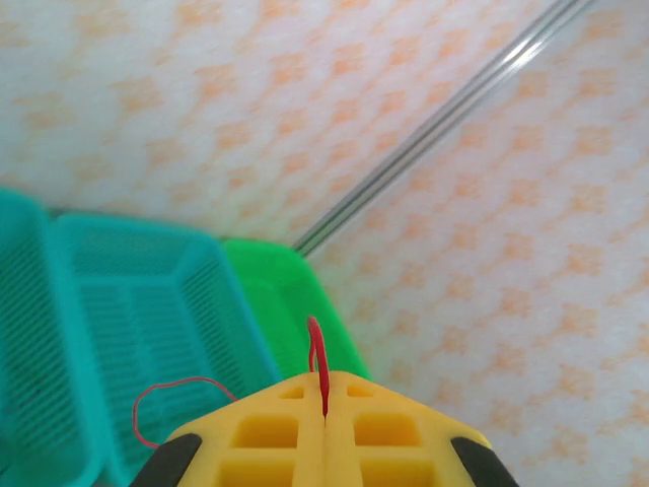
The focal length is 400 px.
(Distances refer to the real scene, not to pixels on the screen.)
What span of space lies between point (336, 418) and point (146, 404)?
0.55 meters

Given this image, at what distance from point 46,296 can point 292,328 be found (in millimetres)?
508

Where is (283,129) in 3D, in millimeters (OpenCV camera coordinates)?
(-55, -176, 608)

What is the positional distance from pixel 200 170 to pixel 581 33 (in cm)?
65.2

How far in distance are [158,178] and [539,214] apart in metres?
0.60

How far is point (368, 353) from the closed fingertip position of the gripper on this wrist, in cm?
74.7

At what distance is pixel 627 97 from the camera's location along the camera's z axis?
1.971ft

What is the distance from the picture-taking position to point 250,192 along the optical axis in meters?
0.70

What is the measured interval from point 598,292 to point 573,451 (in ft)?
0.79

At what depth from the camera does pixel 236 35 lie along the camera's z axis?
45.4 centimetres

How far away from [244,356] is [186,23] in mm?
450

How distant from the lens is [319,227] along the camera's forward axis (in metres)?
0.88

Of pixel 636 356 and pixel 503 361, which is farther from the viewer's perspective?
pixel 503 361

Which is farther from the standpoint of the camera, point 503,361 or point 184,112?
point 503,361

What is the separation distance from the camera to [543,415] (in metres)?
0.62

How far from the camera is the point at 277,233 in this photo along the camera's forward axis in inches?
33.54

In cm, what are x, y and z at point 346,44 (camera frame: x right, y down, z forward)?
(3.6, -26.9, 53.2)

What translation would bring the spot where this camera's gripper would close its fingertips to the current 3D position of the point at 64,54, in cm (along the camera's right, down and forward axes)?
(-25.3, -22.2, 29.7)

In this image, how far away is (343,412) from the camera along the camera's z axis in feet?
0.23

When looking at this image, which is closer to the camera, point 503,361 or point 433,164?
point 503,361

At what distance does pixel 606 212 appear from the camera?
0.60 metres

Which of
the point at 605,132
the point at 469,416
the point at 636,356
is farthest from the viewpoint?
the point at 469,416

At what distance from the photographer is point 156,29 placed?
0.41 m

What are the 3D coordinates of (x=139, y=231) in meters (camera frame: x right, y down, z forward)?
(-0.267, -0.019, 0.589)

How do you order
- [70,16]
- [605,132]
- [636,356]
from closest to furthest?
[70,16], [636,356], [605,132]

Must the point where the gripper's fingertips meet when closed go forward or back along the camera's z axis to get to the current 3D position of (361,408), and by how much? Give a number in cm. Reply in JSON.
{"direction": "back", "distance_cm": 2.1}

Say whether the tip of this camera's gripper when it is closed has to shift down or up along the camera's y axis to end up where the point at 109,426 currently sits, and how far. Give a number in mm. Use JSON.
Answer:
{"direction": "down", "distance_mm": 143}
